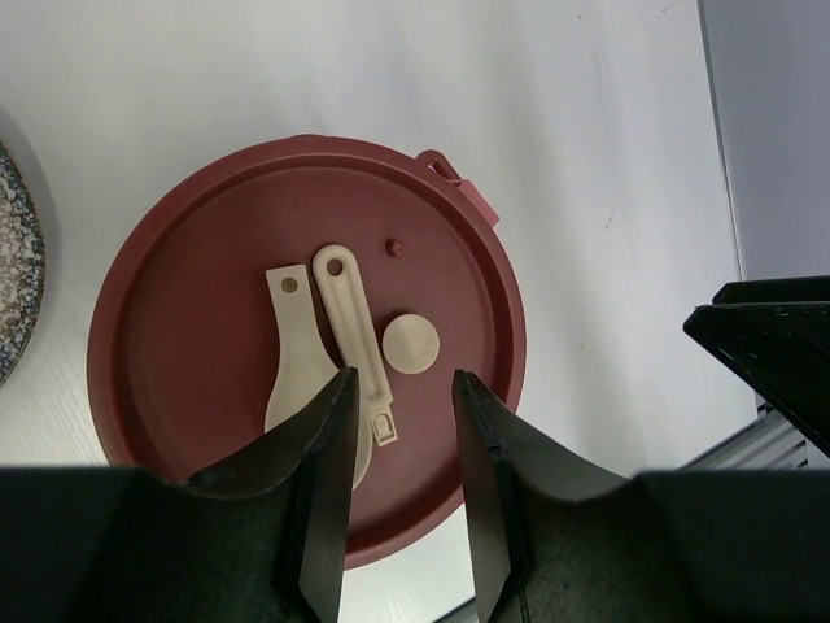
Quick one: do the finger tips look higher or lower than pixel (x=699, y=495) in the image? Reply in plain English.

In the image, the finger tips appear higher than pixel (x=699, y=495).

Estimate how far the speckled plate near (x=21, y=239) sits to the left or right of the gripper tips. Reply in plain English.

Maybe 24.1 centimetres to the left.

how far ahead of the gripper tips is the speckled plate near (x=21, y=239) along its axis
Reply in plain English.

About 15.1 centimetres, forward only.

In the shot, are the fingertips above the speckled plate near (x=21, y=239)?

No.

